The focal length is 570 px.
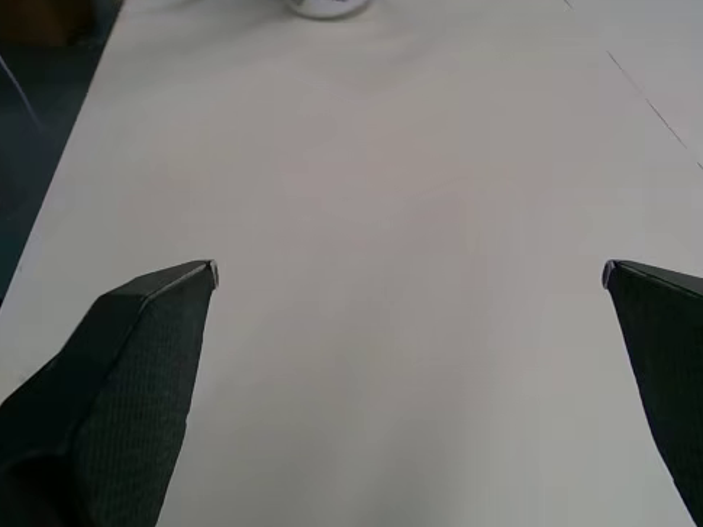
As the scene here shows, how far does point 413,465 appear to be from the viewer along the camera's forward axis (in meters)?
0.217

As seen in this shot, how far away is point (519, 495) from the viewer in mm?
209

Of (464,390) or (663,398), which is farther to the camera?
(464,390)

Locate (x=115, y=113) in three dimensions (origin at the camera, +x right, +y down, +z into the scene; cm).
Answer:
(-15.6, -10.0, 37.6)

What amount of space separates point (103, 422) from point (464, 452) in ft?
0.594

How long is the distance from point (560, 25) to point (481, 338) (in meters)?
0.358

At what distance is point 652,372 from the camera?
0.087 metres

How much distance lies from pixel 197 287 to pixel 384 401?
0.153 meters

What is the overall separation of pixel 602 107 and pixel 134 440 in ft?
1.340

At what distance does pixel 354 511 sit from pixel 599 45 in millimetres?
424

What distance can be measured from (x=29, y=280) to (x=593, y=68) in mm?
412

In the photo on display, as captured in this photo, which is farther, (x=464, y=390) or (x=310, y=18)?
(x=310, y=18)

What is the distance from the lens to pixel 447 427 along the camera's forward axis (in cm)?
22.6

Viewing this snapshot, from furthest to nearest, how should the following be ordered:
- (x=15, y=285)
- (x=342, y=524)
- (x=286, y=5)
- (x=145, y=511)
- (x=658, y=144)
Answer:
(x=286, y=5), (x=658, y=144), (x=15, y=285), (x=342, y=524), (x=145, y=511)

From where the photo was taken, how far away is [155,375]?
7.6 centimetres

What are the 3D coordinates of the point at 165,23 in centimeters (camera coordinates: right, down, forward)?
(-15.2, -19.7, 46.0)

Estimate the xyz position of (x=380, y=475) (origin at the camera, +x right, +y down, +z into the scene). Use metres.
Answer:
(0.011, 0.077, 0.214)

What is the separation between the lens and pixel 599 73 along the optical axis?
431mm

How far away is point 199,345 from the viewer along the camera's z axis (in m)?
0.098

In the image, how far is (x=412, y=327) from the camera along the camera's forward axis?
25.7 cm

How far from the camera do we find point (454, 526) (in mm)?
203

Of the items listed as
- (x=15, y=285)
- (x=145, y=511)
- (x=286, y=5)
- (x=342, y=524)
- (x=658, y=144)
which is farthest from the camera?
(x=286, y=5)

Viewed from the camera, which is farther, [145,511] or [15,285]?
[15,285]
